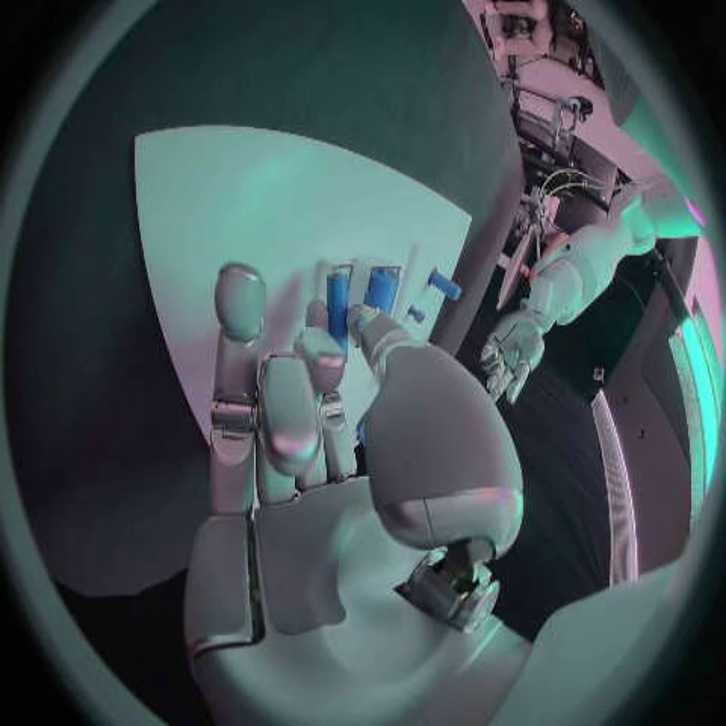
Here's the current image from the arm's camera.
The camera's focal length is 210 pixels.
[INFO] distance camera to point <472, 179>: 22.8 centimetres
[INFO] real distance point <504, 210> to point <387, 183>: 45.9 centimetres
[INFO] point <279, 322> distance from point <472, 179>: 31.2 centimetres
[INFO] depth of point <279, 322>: 15.0 centimetres
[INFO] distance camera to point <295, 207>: 11.3 centimetres
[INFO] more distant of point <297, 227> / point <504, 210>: point <504, 210>
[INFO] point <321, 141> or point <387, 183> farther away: point <387, 183>
